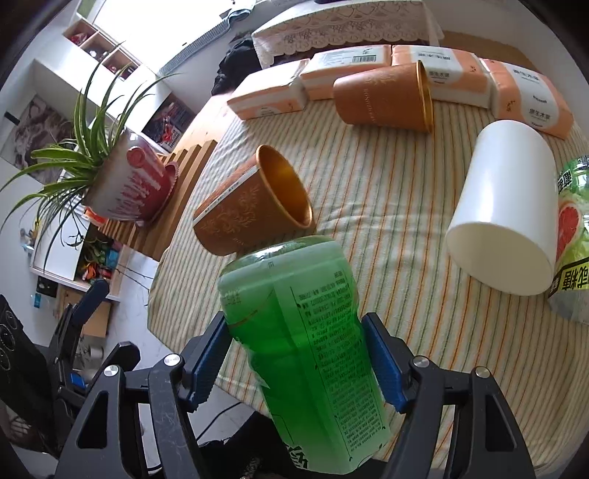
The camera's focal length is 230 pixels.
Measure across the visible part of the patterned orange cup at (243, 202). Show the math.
Actual size ~ 9.8 cm
Edge pixels: (193, 217), (303, 185)
Apparent size = sqrt((303 - 193)**2 + (217 - 185)**2) = 115 px
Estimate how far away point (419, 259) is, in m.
0.144
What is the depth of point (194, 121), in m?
1.163
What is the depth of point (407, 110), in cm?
13.9
